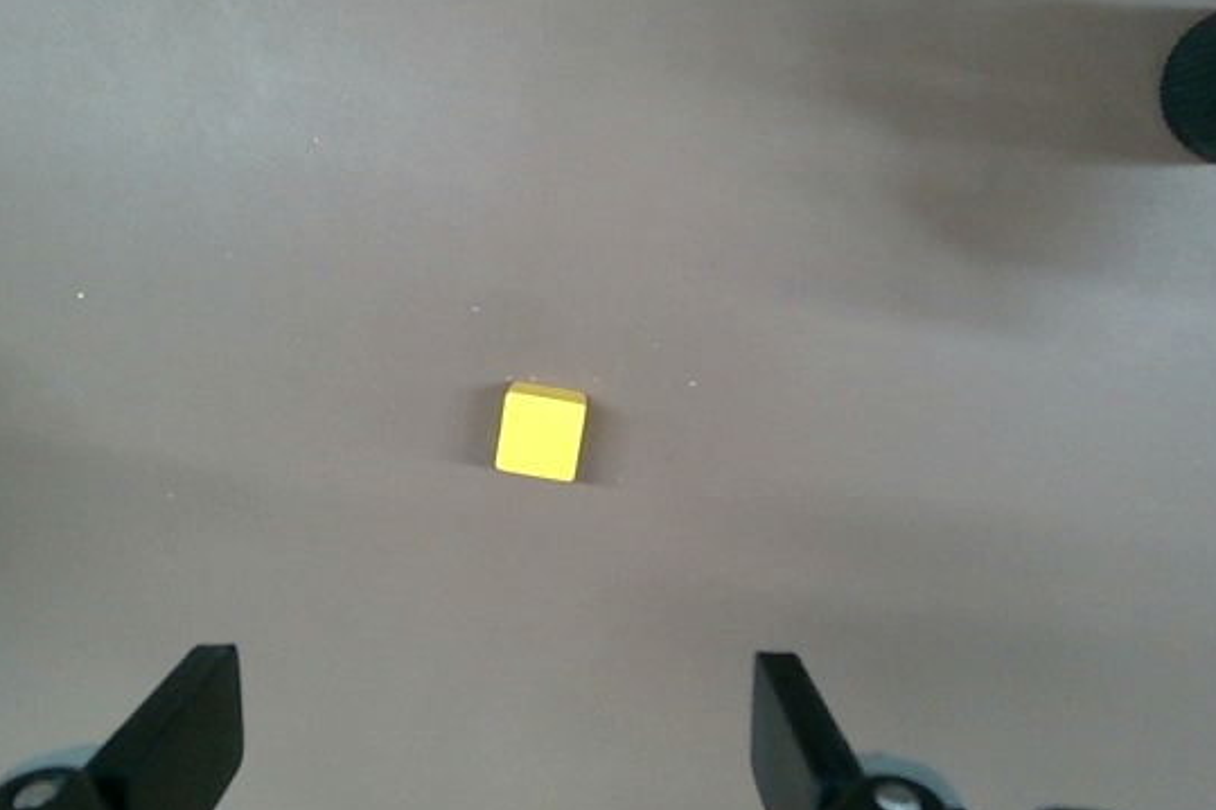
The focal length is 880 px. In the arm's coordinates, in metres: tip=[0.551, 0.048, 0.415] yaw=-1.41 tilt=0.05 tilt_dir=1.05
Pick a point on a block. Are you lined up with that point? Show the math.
Block: at (540, 432)
Spot straight below the gripper: (562, 399)
Error right in the picture ≈ -0.013 m
Error up in the picture ≈ -0.018 m
Picture right, in the arm's axes = (cos(yaw), sin(yaw)) = (cos(-1.41), sin(-1.41)) = (0.160, -0.987)
Picture up, in the arm's axes = (-sin(yaw), cos(yaw)) = (0.987, 0.160)
Move = error right * picture right + error up * picture up = -0.013 * (0.160, -0.987) + (-0.018) * (0.987, 0.160) = (-0.020, 0.010) m
Goal = tip + move = (0.551, 0.048) + (-0.020, 0.010) = (0.531, 0.058) m
Length of the move = sqrt((-0.020)^2 + 0.010^2) = 0.022 m
Lined up (within 0.02 m)? 0.022 >= 0.02, so no
